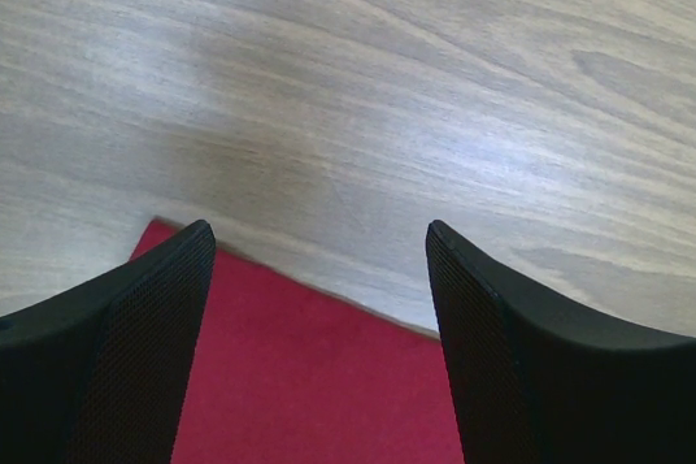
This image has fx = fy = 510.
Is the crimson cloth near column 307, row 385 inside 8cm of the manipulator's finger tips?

Nope.

